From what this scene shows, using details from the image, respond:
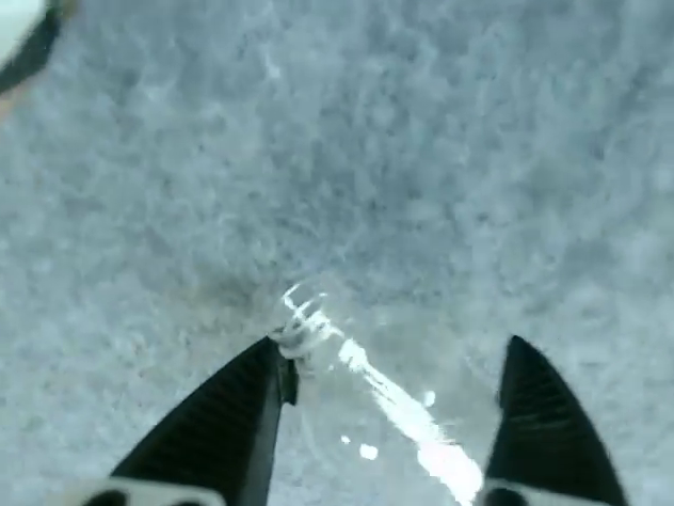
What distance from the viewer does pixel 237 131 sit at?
97mm

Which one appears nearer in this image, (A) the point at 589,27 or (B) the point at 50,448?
(A) the point at 589,27

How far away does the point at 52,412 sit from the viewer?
139 mm

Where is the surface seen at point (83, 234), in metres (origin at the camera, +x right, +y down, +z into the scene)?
(-0.056, -0.004, 0.108)

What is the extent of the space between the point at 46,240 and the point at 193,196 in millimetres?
35

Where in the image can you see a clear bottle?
(384, 398)

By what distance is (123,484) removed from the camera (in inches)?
2.87

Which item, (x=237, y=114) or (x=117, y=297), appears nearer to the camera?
(x=237, y=114)

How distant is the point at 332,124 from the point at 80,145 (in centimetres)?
5.0

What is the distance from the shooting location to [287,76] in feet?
0.30

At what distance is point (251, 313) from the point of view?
12.3 centimetres

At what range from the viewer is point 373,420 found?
0.459 ft

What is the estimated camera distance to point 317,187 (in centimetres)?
10.5

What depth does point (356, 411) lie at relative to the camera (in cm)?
13.8

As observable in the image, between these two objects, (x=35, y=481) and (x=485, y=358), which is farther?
(x=35, y=481)

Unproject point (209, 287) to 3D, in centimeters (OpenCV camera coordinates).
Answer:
(-3.1, 0.8, 11.8)

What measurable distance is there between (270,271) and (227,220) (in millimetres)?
17

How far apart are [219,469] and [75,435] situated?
87mm
